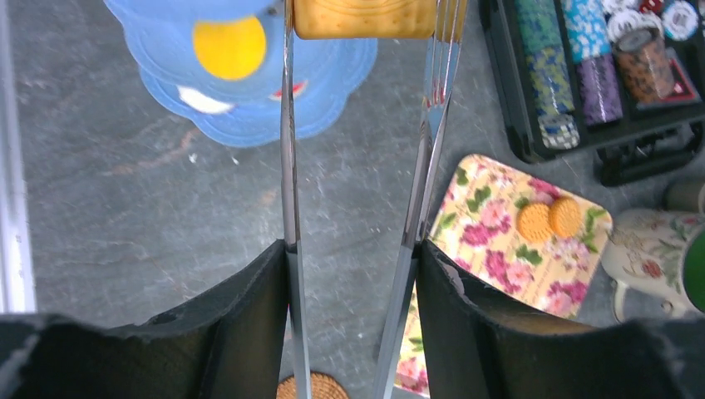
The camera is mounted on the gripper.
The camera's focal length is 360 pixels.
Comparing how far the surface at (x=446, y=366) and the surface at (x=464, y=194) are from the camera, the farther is the surface at (x=464, y=194).
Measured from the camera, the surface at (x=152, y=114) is 40.2 centimeters away.
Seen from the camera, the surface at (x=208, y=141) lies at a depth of 40.9 centimeters.
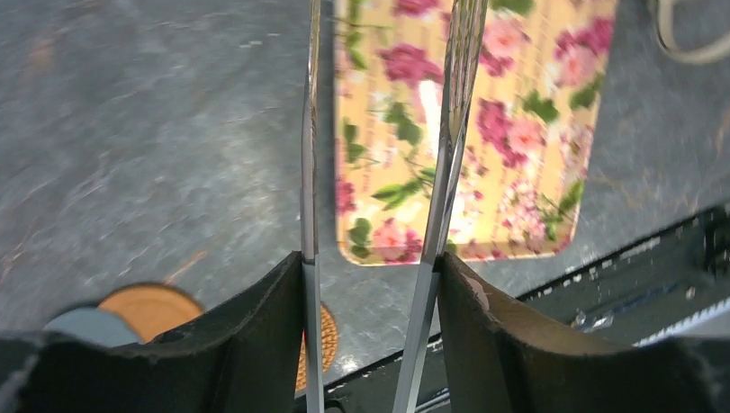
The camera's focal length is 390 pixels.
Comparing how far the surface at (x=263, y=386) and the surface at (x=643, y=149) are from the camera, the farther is the surface at (x=643, y=149).
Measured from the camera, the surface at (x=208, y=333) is 7.4 centimeters away.
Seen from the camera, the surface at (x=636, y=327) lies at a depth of 40.4 centimeters.
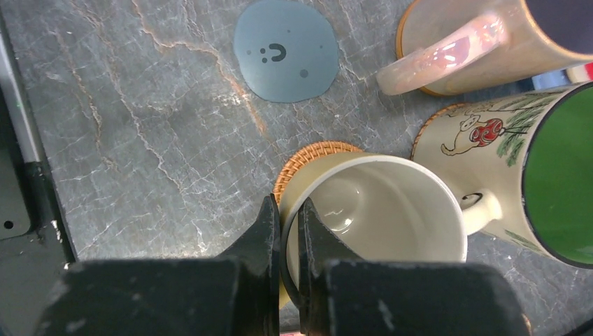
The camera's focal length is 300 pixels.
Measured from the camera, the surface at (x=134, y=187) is 23.9 centimeters away.
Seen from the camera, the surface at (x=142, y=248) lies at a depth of 24.4 centimeters.
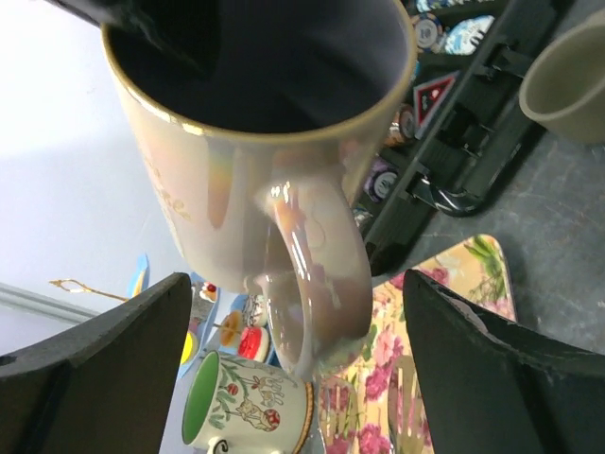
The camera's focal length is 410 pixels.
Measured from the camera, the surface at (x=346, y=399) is 39.8 centimeters away.
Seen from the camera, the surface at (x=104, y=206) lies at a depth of 77.0 centimeters.
